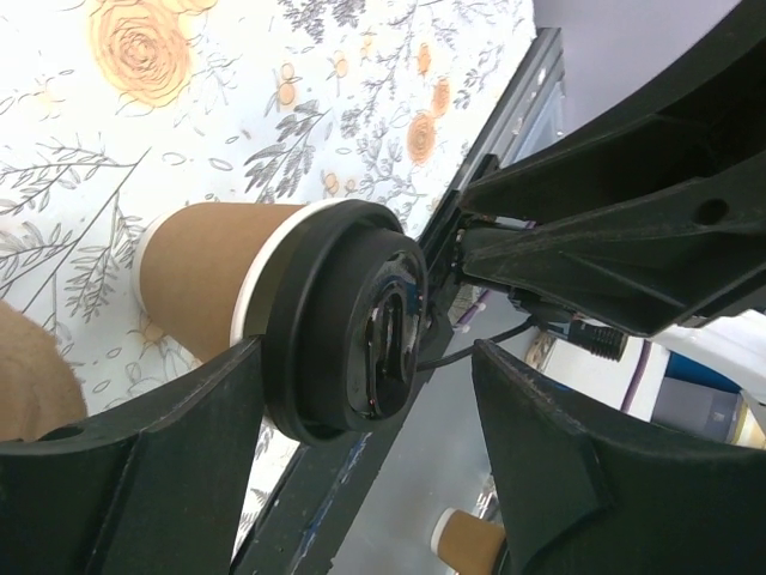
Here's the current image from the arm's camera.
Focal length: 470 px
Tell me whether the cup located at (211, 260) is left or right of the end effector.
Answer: Left
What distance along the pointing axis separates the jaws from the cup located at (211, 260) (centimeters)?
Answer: 3.2 centimeters
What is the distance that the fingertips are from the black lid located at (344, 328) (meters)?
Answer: 0.015 meters
